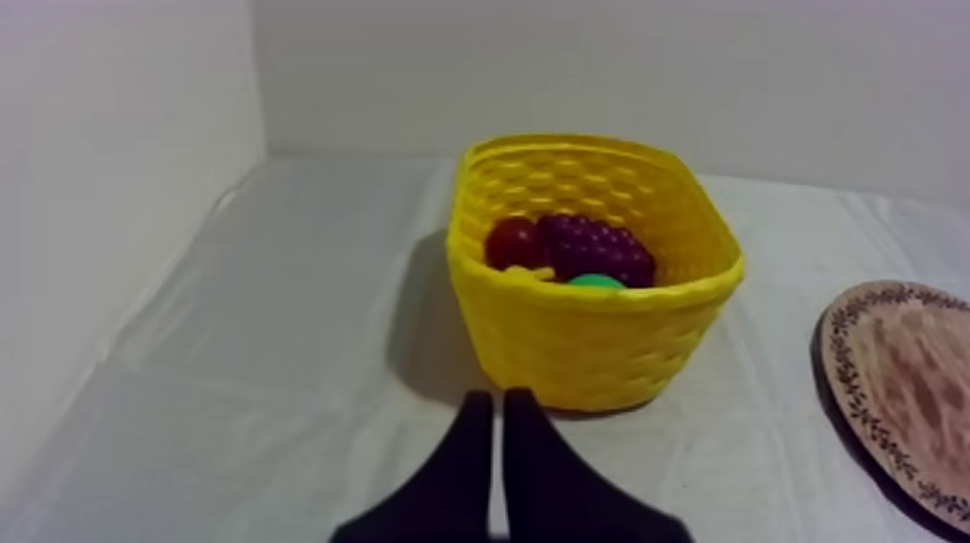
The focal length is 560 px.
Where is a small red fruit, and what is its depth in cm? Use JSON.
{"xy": [513, 241], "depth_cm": 46.7}
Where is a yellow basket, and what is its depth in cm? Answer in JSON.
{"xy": [578, 347], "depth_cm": 30.9}
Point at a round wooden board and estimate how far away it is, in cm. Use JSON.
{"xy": [866, 420], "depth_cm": 32.4}
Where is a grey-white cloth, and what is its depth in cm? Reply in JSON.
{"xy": [260, 361], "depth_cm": 40.0}
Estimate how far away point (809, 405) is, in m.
0.353
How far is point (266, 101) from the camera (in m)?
0.675
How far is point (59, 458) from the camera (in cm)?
30.4
